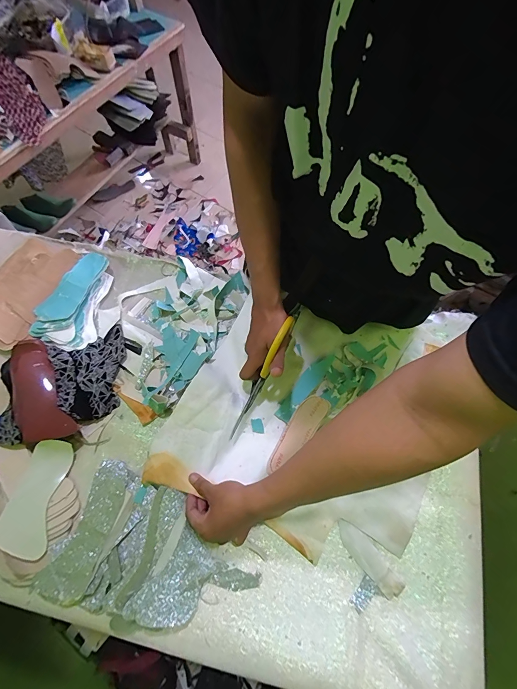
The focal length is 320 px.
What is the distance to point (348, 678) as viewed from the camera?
0.420 m

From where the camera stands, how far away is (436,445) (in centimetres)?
25.3

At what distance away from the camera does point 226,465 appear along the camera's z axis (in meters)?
0.509

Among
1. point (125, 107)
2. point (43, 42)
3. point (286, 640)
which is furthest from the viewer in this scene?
point (125, 107)

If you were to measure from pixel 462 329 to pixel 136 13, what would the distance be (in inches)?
65.17

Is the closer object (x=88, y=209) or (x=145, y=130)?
(x=145, y=130)

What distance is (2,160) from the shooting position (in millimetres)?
976

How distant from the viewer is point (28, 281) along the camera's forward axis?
2.088 ft

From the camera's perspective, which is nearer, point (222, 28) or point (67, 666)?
point (222, 28)

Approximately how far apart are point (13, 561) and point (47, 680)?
0.765 m

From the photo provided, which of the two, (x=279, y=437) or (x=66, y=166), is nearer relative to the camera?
(x=279, y=437)

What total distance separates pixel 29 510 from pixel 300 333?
0.512 meters

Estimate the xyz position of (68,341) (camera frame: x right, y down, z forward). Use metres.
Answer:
(-0.347, -0.005, 0.586)

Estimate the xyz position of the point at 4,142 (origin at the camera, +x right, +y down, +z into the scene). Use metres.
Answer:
(-0.776, -0.617, 0.980)

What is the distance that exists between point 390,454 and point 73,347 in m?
0.554

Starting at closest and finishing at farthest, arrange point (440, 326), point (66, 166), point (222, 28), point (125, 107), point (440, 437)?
point (440, 437)
point (222, 28)
point (440, 326)
point (125, 107)
point (66, 166)

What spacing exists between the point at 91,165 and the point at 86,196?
178 mm

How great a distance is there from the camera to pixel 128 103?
4.776 feet

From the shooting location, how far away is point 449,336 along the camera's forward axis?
59.8 centimetres

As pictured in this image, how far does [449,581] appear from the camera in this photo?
0.457m

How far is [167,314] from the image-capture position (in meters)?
0.636

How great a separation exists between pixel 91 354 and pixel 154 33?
4.535 feet

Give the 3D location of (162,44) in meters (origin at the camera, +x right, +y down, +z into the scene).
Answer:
(-0.380, -1.191, 1.272)
